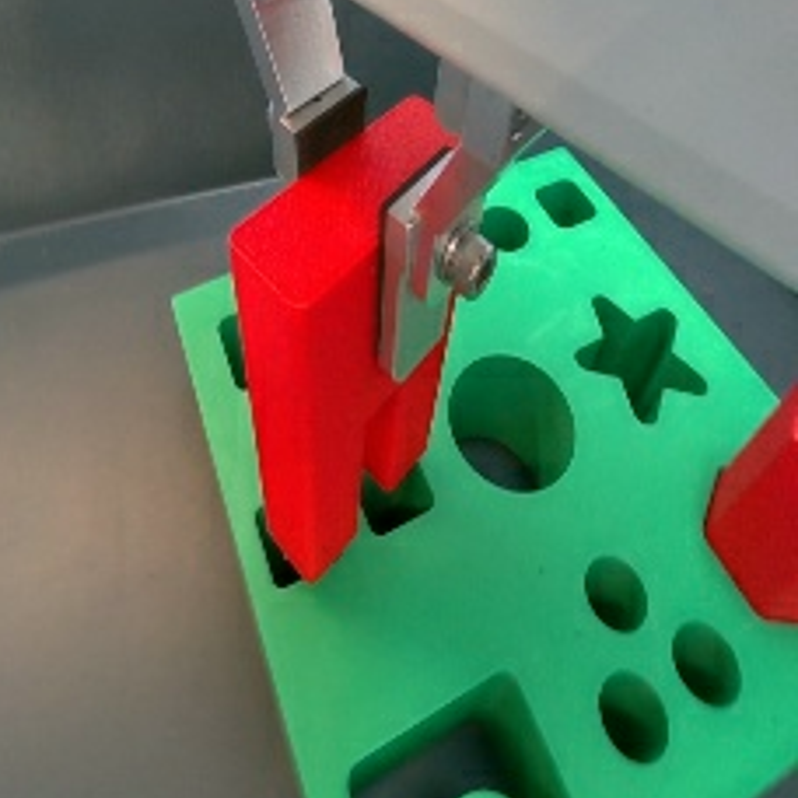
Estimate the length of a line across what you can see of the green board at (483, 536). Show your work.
True size ≈ 18.5 cm
Opposite edges: (253, 599), (716, 474)
Size in the image = √((716 − 253)² + (599 − 474)²) = 480 px
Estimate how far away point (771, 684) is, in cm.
18.1
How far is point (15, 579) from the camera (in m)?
0.25
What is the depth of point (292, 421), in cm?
14.6
